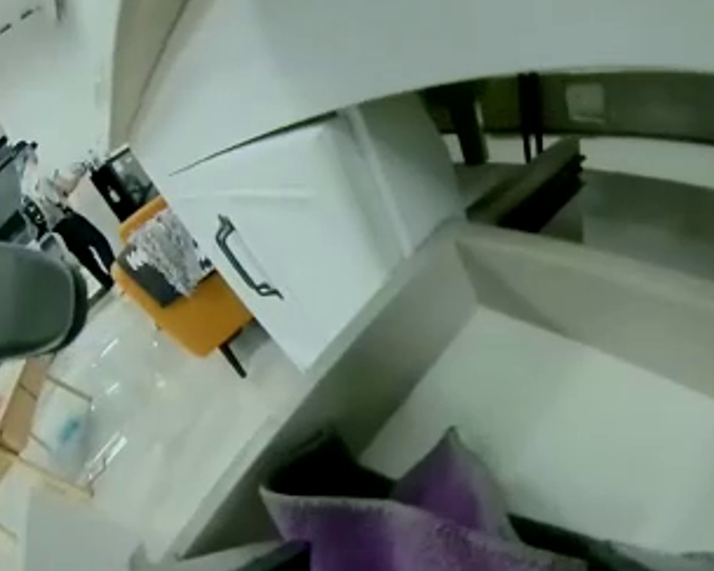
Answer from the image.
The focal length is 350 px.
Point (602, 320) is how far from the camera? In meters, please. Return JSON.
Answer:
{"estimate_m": 0.130}
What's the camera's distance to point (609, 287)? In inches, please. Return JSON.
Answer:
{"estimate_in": 4.6}
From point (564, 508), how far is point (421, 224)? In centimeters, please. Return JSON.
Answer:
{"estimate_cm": 15.7}
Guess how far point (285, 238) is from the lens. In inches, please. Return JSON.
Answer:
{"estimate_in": 11.8}
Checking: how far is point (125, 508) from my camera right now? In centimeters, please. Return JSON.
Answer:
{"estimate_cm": 103.6}
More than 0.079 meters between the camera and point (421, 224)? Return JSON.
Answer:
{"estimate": true}
